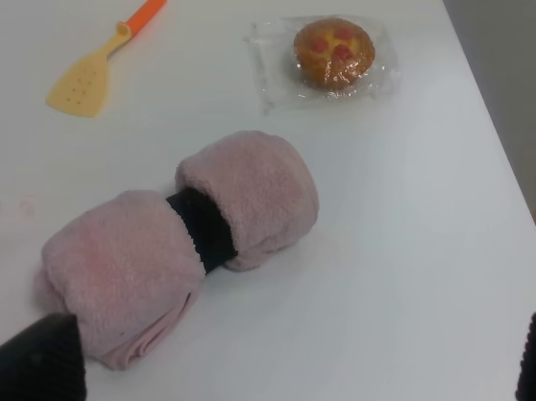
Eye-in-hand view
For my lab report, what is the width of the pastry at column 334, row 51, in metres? 0.072 m
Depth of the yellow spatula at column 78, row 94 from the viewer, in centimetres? 52.2 cm
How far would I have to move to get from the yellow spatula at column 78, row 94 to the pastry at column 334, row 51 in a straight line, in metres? 0.231 m
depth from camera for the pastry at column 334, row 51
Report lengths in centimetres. 52.9 cm
